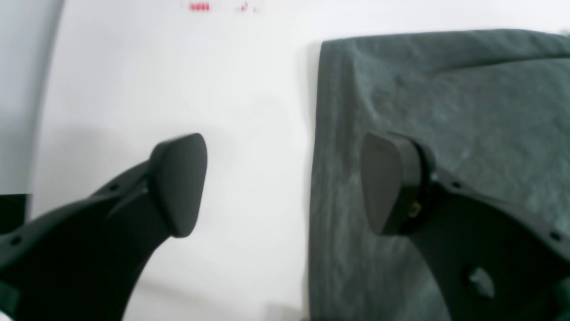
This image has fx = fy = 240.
Estimate how far from the lens point (242, 179) is. (Unit: cm)
=> About 22.1 cm.
Please tell me the depth of point (488, 106) as seen from the camera. (Unit: cm)
=> About 18.4 cm.
camera to point (422, 274) distance pls
(Unit: cm)
=> Its depth is about 17.9 cm.
Estimate, in the real 3D scene, the distance from point (242, 179) to point (329, 306). (Unit: cm)
=> Estimated: 12.8 cm.
